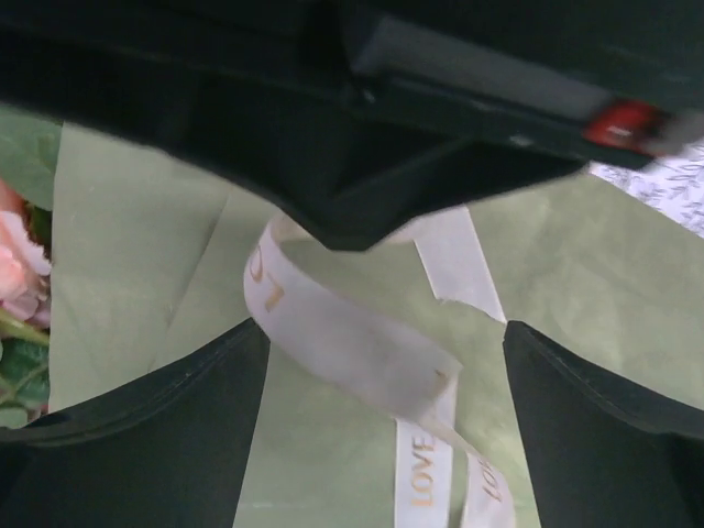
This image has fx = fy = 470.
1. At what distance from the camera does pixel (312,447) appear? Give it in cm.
I'd estimate 20.5cm.
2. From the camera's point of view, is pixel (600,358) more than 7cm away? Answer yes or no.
yes
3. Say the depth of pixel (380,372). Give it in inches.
I'd estimate 4.9in.
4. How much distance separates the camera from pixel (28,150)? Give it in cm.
18.5cm, roughly.
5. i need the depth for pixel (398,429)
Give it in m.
About 0.197m.
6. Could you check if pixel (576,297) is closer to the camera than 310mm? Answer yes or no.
yes
